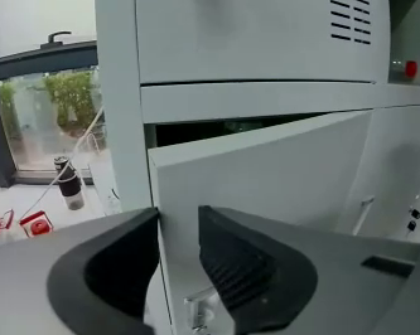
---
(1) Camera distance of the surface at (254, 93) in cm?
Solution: 14.7 centimetres
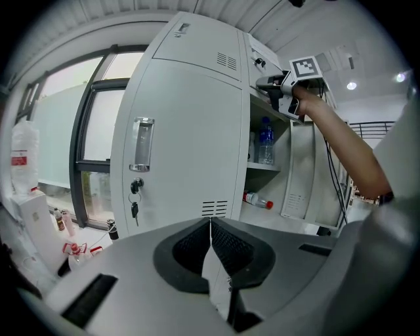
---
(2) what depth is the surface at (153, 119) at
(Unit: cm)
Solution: 17.2 centimetres
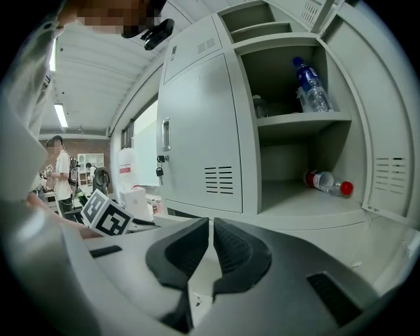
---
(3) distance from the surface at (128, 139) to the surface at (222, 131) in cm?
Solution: 330.0 centimetres
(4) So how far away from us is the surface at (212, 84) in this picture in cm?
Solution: 20.6 centimetres
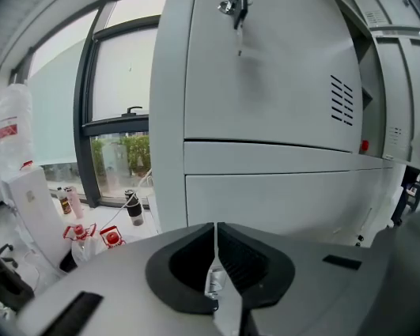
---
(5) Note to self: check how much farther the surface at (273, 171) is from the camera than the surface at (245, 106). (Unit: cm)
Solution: 2.1 centimetres
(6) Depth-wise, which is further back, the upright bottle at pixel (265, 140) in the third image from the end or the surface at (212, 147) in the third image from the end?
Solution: the upright bottle at pixel (265, 140) in the third image from the end
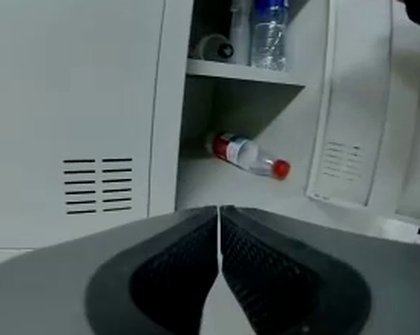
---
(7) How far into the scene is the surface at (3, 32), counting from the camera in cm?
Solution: 13.3 centimetres
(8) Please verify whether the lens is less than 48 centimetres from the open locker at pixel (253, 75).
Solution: yep
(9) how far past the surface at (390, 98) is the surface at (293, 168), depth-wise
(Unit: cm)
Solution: 16.7 centimetres
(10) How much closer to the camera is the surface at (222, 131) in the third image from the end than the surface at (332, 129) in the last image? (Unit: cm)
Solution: 15.8 centimetres
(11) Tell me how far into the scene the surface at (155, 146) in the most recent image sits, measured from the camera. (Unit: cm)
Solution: 23.8 centimetres
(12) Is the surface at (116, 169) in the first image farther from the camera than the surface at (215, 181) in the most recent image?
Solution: nope
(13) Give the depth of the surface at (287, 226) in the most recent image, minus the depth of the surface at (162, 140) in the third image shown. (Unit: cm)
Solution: -21.8 centimetres
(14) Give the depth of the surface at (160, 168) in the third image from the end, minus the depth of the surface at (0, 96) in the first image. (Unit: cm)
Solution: -33.0 centimetres
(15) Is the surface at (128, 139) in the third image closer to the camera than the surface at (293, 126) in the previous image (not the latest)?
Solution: nope
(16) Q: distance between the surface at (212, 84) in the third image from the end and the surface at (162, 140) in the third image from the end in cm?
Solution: 22.8 centimetres
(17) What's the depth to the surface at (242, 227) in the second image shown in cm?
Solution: 7.8 centimetres
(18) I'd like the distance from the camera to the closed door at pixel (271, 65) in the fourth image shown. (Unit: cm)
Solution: 8.2 centimetres
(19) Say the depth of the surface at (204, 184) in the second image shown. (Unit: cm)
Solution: 22.1 centimetres
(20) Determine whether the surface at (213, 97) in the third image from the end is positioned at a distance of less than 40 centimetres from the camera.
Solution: yep
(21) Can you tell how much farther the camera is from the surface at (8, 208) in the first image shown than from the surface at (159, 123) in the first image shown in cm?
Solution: 50.7 centimetres
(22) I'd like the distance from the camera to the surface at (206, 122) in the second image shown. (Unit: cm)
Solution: 21.1 centimetres
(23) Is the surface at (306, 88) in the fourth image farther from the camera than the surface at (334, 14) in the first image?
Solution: nope
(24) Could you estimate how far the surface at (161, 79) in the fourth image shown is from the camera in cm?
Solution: 7.9 centimetres
